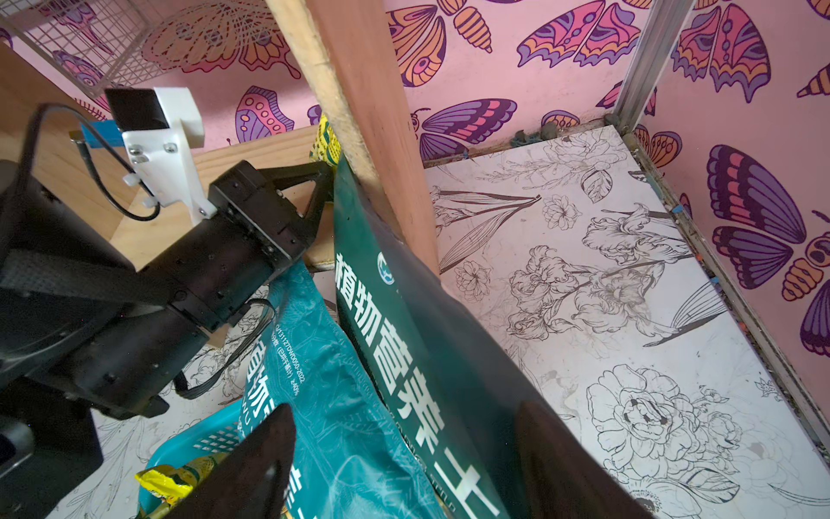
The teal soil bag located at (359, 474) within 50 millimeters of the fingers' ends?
no
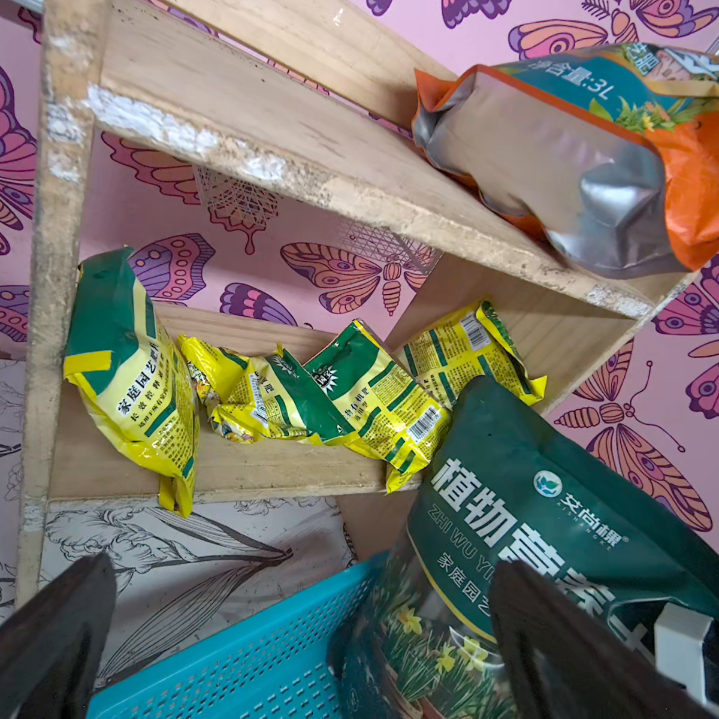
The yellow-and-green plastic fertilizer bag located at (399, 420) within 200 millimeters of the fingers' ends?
no
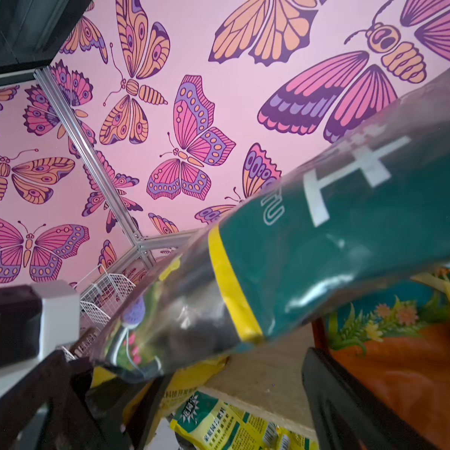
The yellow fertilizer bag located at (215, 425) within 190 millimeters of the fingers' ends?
no
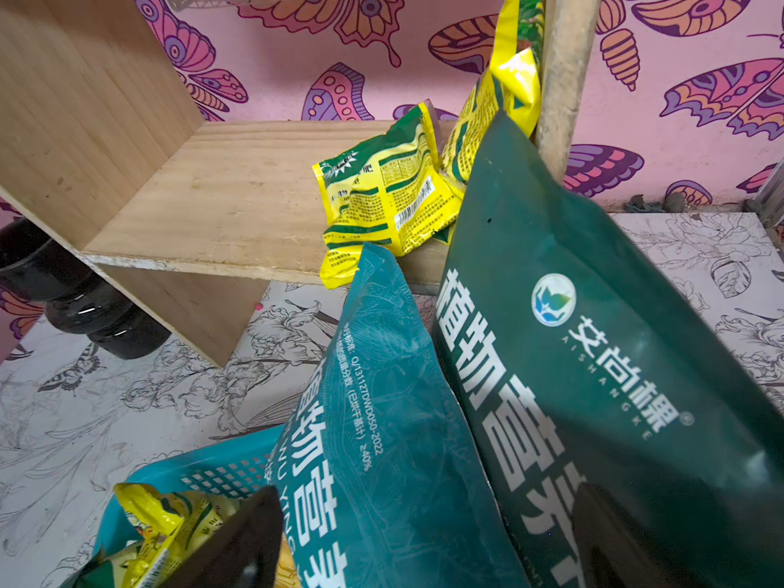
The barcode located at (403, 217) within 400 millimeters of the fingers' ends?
yes
